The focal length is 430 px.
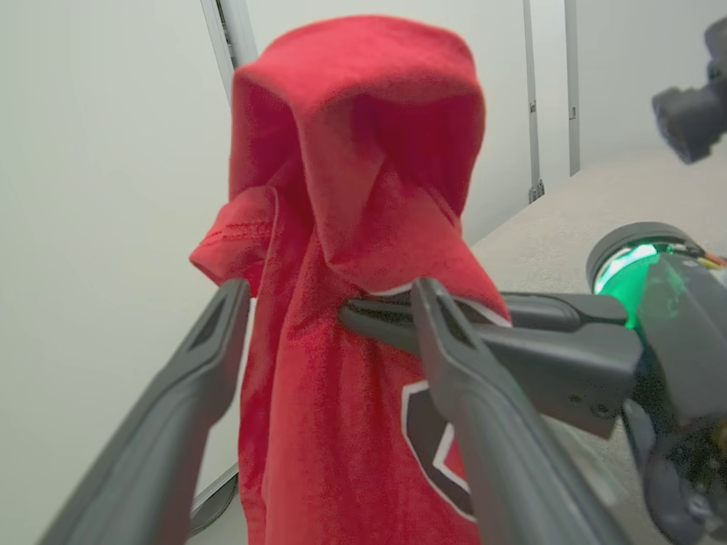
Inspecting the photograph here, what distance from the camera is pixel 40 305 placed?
0.508m

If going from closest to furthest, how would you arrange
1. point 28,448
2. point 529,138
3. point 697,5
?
1. point 28,448
2. point 697,5
3. point 529,138

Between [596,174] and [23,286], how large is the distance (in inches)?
41.54

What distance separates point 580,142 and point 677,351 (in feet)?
5.081

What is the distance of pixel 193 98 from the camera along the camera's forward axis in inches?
24.09

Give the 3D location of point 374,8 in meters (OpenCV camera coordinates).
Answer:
(0.023, -0.536, 0.840)

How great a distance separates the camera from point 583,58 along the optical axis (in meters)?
1.296

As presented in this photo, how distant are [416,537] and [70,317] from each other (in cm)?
57.2

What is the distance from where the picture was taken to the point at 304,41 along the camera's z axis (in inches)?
4.05

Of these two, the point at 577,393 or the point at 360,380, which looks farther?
the point at 360,380

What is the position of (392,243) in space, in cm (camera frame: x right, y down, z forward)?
(0.8, -0.8, 11.8)

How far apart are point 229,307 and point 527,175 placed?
1533 mm

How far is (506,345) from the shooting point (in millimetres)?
110

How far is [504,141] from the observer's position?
52.33 inches

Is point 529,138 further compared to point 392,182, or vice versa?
point 529,138

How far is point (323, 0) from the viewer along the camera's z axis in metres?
0.751

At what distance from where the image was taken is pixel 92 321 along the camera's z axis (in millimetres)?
556

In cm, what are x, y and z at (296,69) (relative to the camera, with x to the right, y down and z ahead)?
(-1.5, -4.6, 9.5)

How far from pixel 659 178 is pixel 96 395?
104.4 centimetres

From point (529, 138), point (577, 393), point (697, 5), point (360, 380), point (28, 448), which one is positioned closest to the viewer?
point (577, 393)

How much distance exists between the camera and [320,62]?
3.76 inches

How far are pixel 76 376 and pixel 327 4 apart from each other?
740 mm

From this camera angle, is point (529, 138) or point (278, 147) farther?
point (529, 138)
